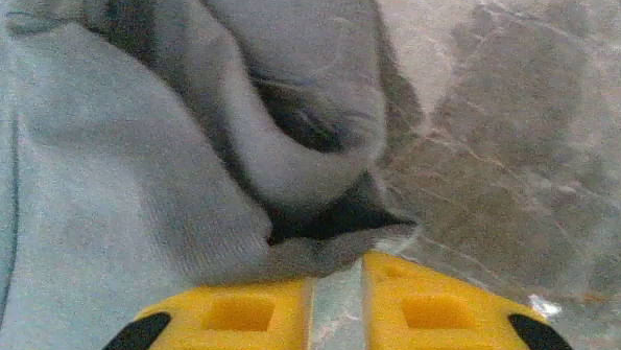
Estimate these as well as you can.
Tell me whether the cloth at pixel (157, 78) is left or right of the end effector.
left
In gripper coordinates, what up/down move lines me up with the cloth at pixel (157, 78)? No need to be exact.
4 cm up
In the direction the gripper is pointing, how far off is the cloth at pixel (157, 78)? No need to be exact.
about 2 cm
